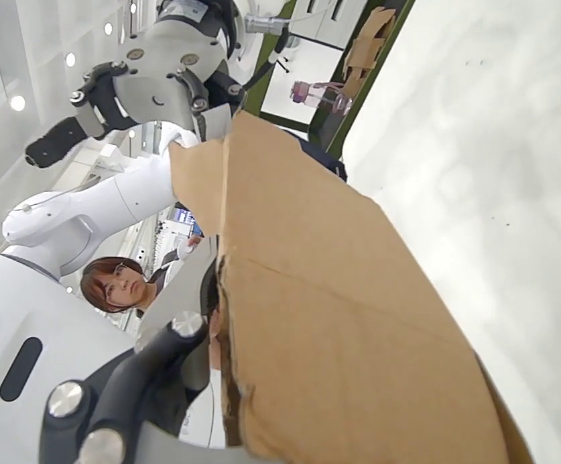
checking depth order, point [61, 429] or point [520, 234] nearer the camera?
Point [61, 429] is nearer.
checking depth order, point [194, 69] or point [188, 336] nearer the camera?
Point [188, 336] is nearer.
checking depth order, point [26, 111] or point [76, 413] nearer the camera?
Point [76, 413] is nearer.
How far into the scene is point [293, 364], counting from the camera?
About 6.3 cm from the camera.
